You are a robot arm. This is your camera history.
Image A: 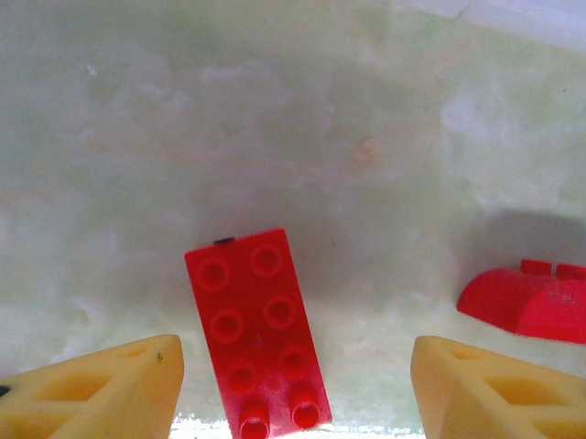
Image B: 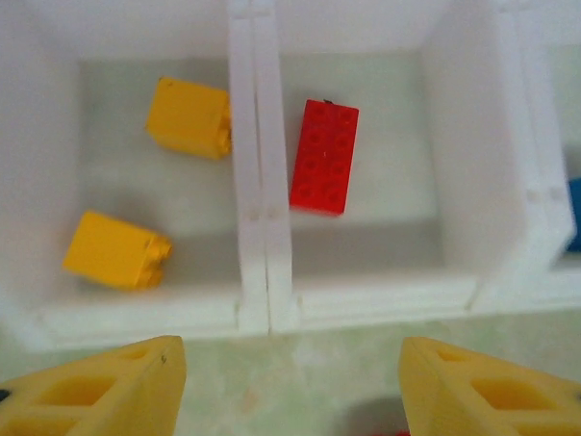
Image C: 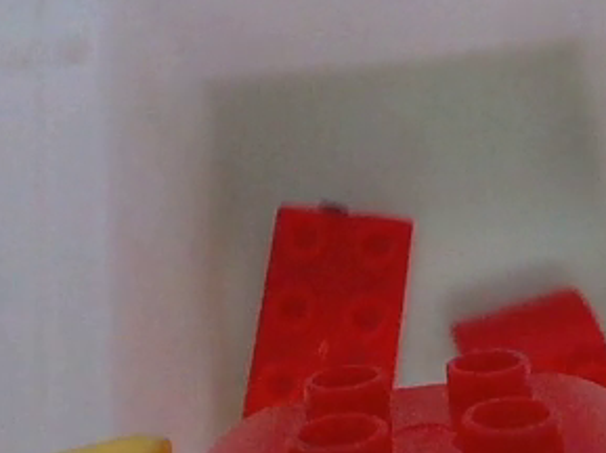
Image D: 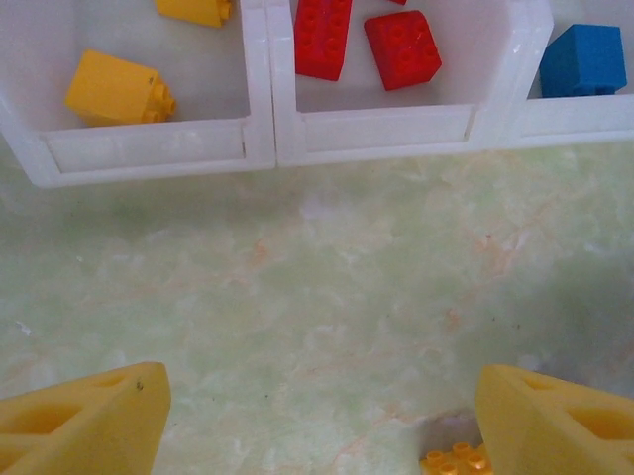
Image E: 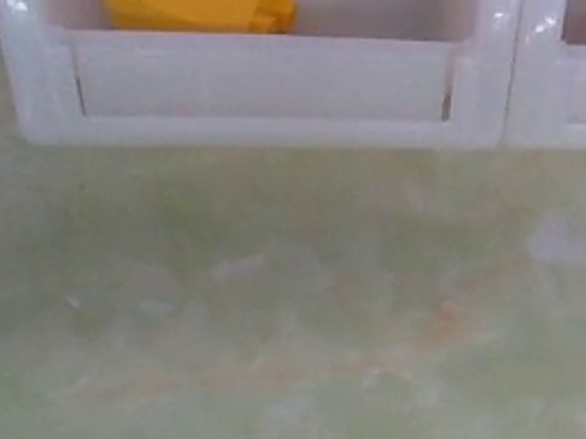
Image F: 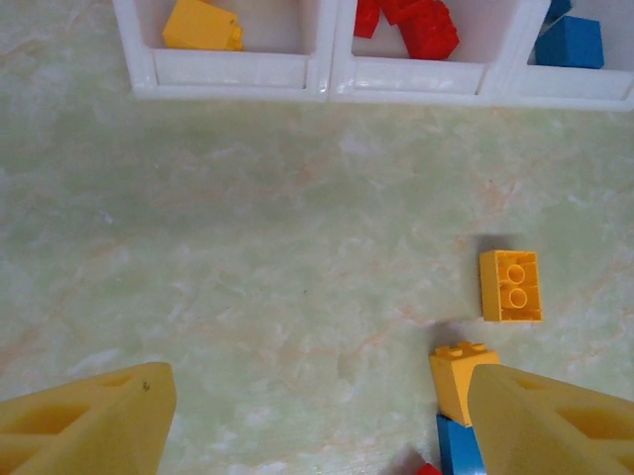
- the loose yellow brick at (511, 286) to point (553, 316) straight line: 54mm
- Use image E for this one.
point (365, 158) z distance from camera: 267mm
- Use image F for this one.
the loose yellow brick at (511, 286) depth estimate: 262mm
